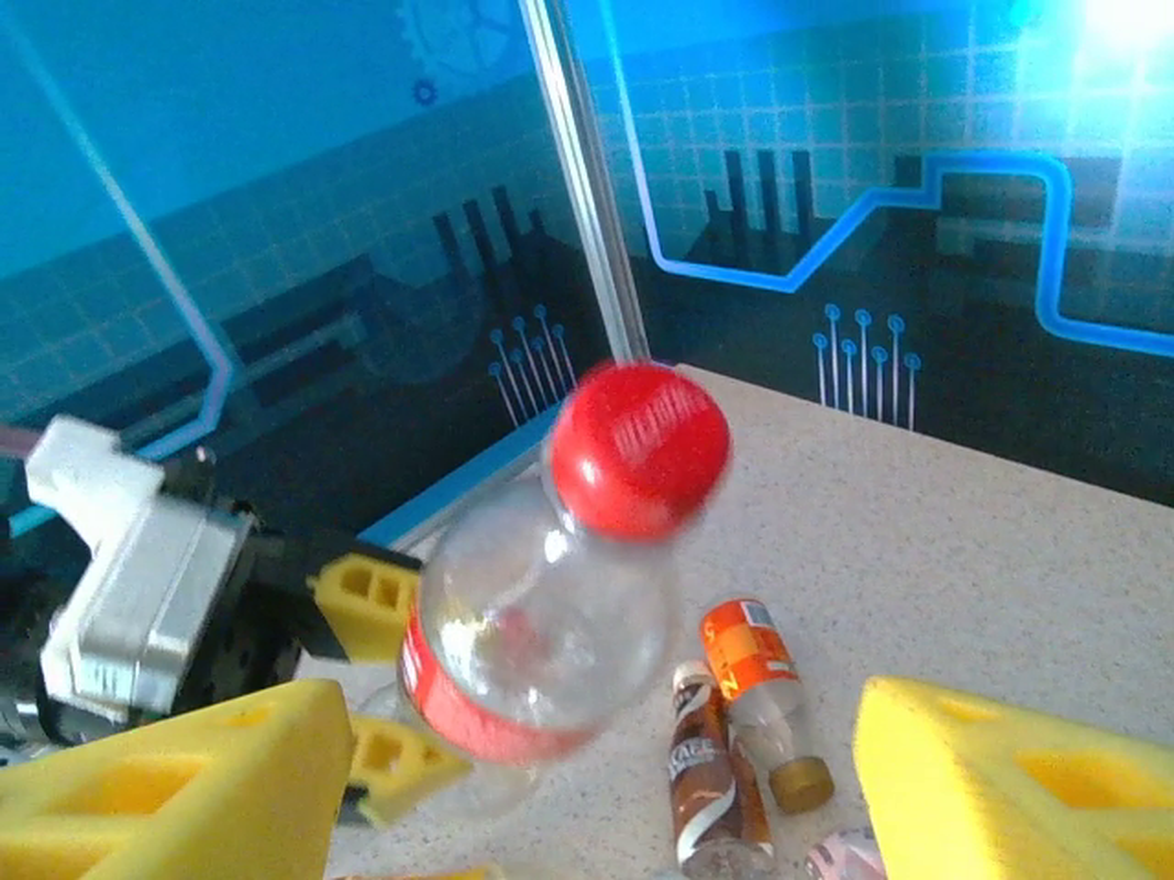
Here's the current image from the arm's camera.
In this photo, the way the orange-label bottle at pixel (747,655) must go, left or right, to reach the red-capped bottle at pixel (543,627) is left.
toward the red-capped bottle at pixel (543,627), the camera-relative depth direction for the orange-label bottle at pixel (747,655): closer
